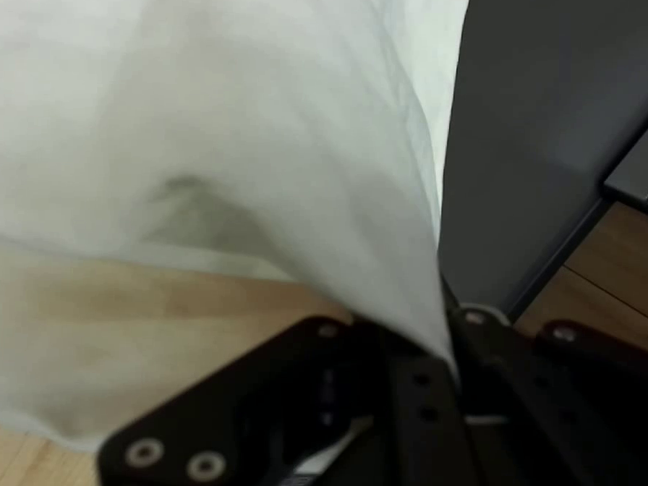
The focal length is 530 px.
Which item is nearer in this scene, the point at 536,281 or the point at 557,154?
the point at 557,154

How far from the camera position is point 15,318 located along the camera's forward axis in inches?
9.14

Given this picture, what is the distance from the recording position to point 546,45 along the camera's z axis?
1.613 metres

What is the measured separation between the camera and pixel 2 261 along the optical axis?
233 mm

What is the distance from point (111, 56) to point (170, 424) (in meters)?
0.166

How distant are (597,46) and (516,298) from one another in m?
0.990

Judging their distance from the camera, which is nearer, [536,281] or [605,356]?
[605,356]

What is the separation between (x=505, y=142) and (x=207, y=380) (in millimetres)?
1775

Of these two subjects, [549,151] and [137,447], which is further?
[549,151]

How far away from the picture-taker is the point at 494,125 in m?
1.659

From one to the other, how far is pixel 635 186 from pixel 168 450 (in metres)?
2.314

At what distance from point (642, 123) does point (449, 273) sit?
39.17 inches

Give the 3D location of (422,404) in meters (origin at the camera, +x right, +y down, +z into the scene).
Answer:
(0.016, 0.027, 0.089)

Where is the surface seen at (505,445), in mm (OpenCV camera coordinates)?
(30, 34, 89)

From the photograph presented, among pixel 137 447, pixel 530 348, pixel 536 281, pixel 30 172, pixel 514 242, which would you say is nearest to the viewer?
pixel 137 447

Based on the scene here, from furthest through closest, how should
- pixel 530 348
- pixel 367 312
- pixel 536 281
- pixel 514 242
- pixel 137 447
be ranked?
pixel 536 281 → pixel 514 242 → pixel 367 312 → pixel 530 348 → pixel 137 447

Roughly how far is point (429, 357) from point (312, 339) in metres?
0.025

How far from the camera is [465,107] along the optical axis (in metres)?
1.553

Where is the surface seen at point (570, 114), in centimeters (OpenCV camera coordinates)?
(84.7, -44.3, 183.4)

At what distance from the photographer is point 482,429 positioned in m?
0.094

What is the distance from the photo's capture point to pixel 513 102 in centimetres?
165.7

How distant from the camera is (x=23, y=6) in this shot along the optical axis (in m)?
0.199

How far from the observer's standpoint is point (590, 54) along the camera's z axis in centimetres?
173.9
